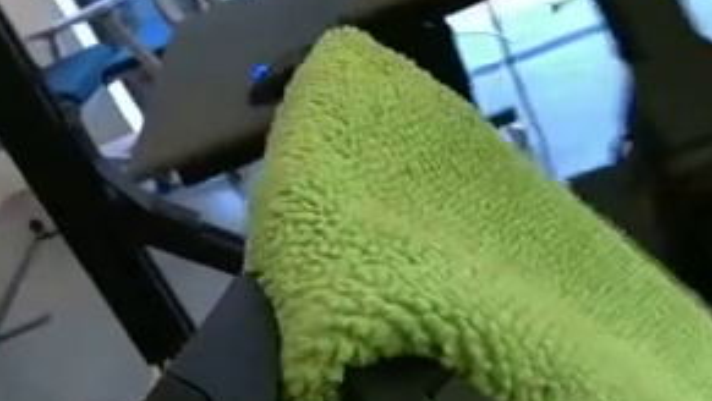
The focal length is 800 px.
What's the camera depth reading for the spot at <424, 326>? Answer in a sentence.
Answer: In camera coordinates, the spot at <424, 326> has a depth of 3.3 inches.
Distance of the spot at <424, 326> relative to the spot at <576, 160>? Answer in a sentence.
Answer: The distance of the spot at <576, 160> from the spot at <424, 326> is about 89.5 inches.
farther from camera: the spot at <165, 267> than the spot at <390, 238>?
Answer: yes
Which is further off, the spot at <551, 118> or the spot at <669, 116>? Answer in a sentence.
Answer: Of the spot at <551, 118> and the spot at <669, 116>, the one with the larger depth is the spot at <551, 118>.
